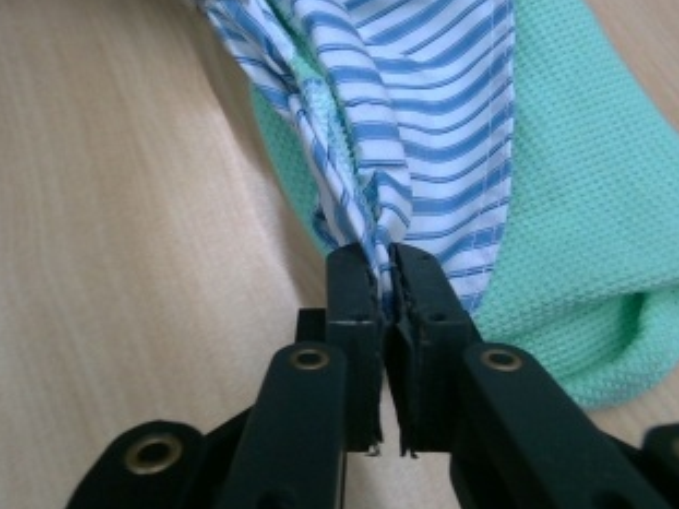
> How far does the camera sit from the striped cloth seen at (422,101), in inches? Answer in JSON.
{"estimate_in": 5.7}
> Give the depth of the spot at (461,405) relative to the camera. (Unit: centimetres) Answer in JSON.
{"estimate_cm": 7.4}
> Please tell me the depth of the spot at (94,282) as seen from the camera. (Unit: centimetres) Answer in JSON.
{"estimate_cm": 12.0}
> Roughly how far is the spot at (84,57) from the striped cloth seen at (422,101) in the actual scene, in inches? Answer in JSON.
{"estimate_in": 4.1}
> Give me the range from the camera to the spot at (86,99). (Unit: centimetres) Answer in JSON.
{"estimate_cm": 13.9}
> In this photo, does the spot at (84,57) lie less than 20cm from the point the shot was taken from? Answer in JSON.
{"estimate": true}
